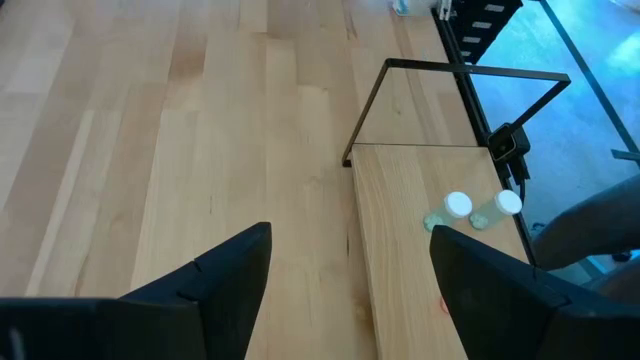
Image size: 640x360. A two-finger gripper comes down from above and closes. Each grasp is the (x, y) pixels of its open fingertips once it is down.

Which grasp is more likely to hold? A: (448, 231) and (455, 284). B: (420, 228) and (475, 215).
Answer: B

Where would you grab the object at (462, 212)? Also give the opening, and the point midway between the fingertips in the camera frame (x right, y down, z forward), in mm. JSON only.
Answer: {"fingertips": [[430, 196], [459, 232]], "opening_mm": 48, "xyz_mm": [132, 33, 350]}

